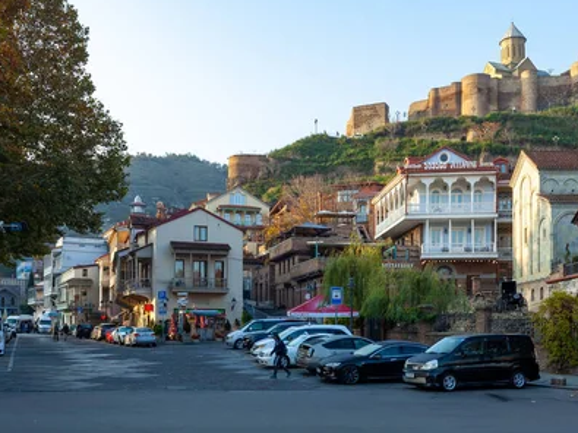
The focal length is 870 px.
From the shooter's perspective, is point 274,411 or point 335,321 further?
point 335,321

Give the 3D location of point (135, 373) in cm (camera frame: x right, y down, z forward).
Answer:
(-544, 559, 3109)

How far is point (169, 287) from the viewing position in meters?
73.0

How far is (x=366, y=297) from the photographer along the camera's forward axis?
4529 cm

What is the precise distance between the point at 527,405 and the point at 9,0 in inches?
1020

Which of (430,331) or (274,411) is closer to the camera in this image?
(274,411)

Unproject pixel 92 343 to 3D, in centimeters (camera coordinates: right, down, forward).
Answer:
(-1524, 987, 6845)

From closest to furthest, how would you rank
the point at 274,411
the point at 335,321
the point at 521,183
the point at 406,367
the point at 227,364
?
the point at 274,411
the point at 406,367
the point at 227,364
the point at 335,321
the point at 521,183

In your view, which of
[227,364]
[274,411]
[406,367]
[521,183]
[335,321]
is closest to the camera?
[274,411]

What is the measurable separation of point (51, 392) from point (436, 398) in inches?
396

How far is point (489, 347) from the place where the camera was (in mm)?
25354

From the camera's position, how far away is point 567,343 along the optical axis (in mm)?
29619

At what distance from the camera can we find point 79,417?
1657 cm

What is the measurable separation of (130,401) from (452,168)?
4966 centimetres

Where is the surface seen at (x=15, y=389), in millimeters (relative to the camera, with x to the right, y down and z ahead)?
(-7496, 4766, 24243)

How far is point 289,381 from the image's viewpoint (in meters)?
28.3

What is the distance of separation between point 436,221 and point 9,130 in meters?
37.6

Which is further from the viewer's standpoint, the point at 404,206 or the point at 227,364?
the point at 404,206

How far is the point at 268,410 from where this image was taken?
60.3 ft

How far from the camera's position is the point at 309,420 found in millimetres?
16314

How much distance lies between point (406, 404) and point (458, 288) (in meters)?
25.5

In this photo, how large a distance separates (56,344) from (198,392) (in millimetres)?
45579

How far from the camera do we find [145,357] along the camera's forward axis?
43122mm
